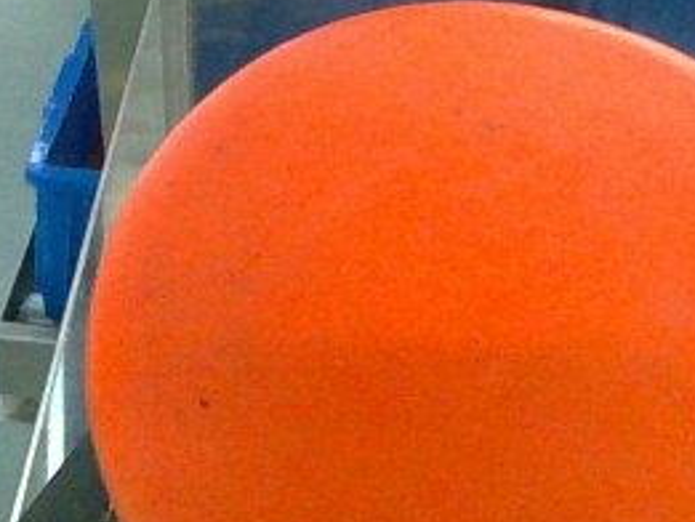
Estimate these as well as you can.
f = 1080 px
Input: depth of the capacitor at (525,392)
Options: 0.064 meters | 0.138 meters | 0.647 meters | 0.299 meters
Output: 0.064 meters
Input: Say the depth of the spot at (568,515).
Options: 0.063 meters | 0.034 meters
Output: 0.063 meters
Input: From the camera, how far is the spot at (640,123)?
Options: 0.064 meters | 0.177 meters | 0.294 meters | 0.107 meters
Output: 0.064 meters
Input: the depth at the spot at (230,480)?
Options: 0.063 meters | 0.132 meters
Output: 0.063 meters
Input: Which would the camera see as farther away: the spot at (115,467) or the spot at (105,78)?
Options: the spot at (115,467) | the spot at (105,78)
Output: the spot at (105,78)
